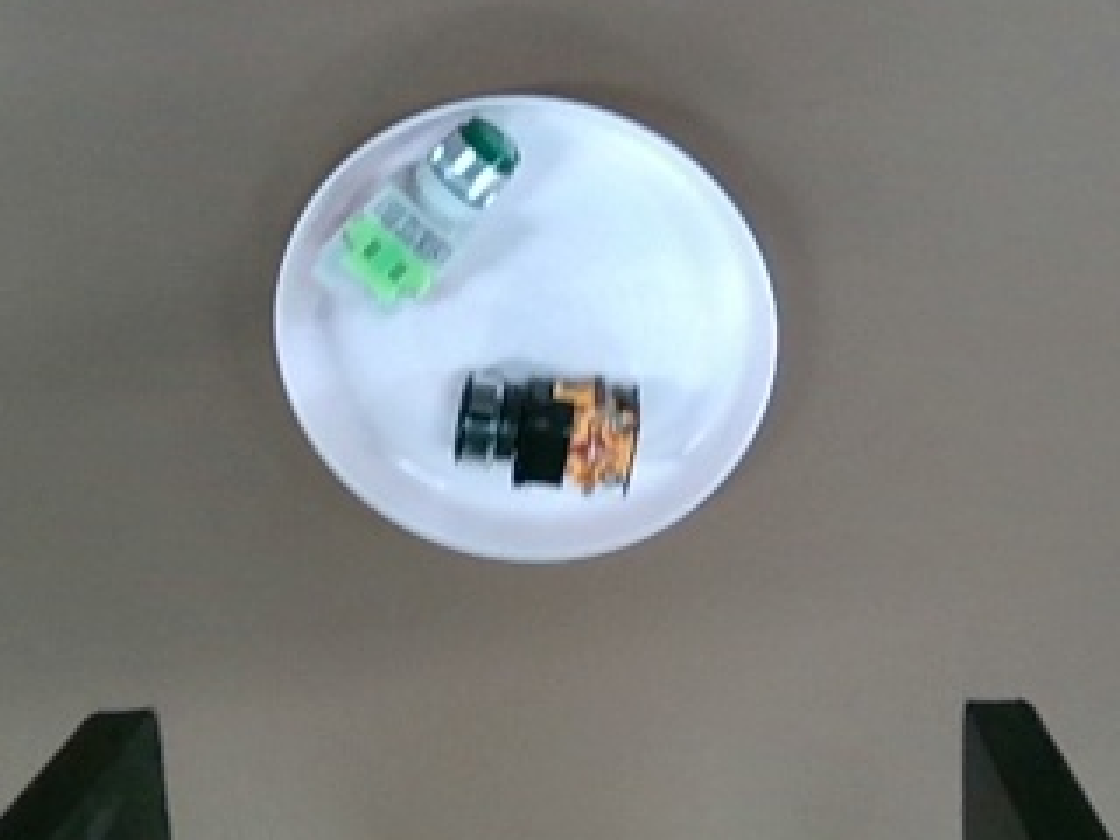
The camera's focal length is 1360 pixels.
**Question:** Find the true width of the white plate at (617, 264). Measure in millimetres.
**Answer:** approximately 186 mm

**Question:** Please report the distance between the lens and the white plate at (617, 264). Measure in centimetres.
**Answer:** approximately 50.4 cm

